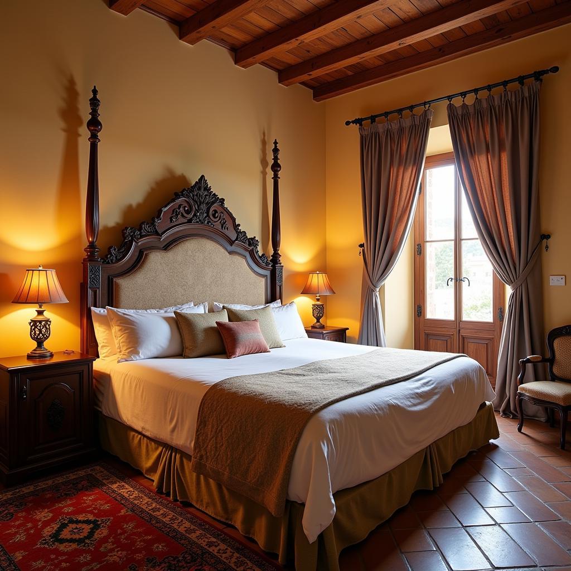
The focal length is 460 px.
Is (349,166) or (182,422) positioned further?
(349,166)

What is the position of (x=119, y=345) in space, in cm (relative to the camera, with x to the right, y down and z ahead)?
(-114, 41, 315)

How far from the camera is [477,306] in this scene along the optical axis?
15.5 feet

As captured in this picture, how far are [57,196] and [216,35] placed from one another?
2.10m

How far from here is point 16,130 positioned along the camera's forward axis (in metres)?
3.06

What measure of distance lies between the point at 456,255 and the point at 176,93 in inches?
125

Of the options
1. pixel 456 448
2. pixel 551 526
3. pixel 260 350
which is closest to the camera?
pixel 551 526

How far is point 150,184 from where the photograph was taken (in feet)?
12.4

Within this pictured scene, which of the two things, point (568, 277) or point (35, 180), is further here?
point (568, 277)

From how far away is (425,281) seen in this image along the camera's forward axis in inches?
202

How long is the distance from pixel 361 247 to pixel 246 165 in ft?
5.03

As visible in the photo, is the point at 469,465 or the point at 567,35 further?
the point at 567,35

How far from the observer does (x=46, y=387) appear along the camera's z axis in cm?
278

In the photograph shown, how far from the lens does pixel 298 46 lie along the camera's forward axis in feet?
14.3

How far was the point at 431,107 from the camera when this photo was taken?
179 inches

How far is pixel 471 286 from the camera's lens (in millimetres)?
4762

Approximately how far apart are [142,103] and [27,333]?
6.54ft

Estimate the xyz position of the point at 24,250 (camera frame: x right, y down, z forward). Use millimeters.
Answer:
(-1761, -239, 3105)

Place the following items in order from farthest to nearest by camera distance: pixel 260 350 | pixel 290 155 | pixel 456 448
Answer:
pixel 290 155
pixel 260 350
pixel 456 448

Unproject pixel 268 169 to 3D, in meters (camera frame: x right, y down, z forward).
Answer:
(-0.18, -1.21, 4.81)

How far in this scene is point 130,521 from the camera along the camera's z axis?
2.29 m

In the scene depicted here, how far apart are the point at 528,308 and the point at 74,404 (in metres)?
3.58

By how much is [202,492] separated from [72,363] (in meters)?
1.19
